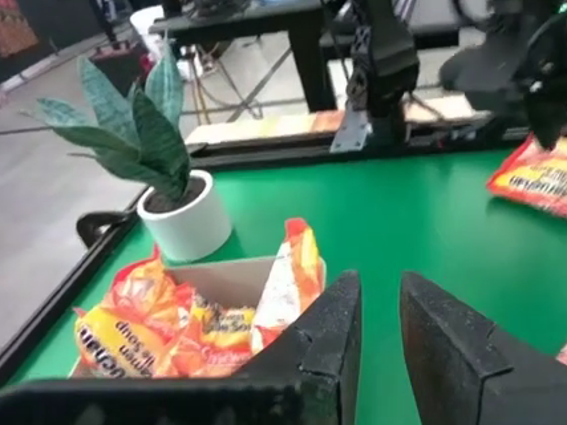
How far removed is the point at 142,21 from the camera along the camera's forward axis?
149.45 inches

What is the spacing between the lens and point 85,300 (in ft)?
1.804

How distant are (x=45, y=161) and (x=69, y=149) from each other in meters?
0.182

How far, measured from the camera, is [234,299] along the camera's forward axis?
0.414 m

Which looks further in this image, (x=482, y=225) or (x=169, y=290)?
(x=482, y=225)

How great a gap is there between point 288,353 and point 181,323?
30.3cm

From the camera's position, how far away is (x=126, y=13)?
4.300m

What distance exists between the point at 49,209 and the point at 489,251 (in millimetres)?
2876

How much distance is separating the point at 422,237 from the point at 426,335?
1.340 ft

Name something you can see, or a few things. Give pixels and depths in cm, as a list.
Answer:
- orange packet [566, 181]: 41.4 cm

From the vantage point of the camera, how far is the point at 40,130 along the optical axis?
4028 millimetres

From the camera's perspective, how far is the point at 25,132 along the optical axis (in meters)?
4.096

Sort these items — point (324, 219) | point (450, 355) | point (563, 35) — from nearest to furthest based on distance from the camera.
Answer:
1. point (450, 355)
2. point (563, 35)
3. point (324, 219)

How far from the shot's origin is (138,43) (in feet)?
13.224

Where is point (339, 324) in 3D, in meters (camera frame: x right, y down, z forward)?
(0.010, 0.019, 0.074)

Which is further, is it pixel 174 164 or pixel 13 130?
pixel 13 130

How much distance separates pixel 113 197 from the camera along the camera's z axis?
8.892 ft

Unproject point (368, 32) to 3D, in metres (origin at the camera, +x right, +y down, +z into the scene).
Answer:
(0.103, -0.217, 0.509)
